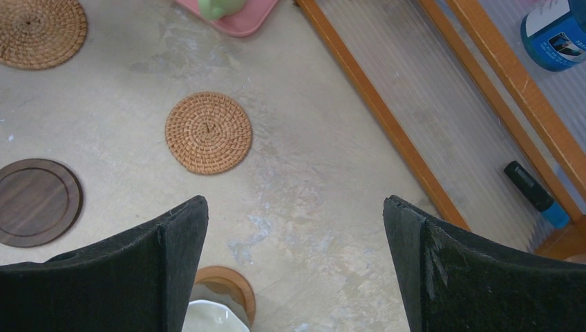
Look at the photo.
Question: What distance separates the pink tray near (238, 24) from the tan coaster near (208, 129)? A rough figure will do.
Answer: 14 centimetres

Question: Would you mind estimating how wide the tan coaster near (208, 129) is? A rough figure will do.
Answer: 10 centimetres

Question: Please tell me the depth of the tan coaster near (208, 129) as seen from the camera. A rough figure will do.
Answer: 35 centimetres

